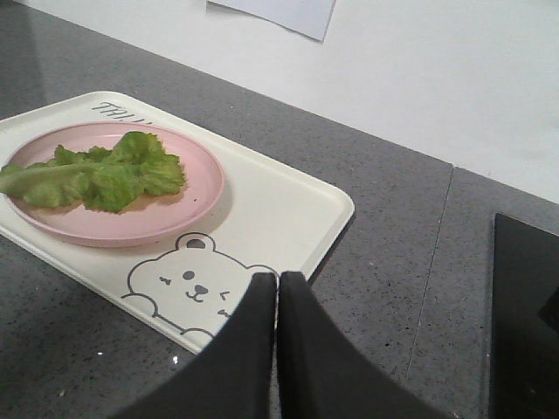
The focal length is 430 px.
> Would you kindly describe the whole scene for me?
A cream tray with a cartoon animal face rests on a dark speckled countertop, holding a pink plate with green leafy vegetables on it. A flat black panel is at the right edge, and a pale wall is in the background. Part of a dark gripper reaches in from the bottom of the view.
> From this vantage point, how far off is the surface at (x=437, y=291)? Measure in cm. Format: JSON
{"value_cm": 42.1}
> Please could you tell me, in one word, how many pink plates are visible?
One
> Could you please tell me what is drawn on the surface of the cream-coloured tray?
A cartoon bear-like face
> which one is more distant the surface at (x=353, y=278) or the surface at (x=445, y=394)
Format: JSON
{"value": "surface at (x=353, y=278)"}
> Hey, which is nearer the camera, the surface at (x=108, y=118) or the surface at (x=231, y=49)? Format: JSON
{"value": "surface at (x=108, y=118)"}
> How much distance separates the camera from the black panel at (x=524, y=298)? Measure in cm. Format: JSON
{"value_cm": 43.2}
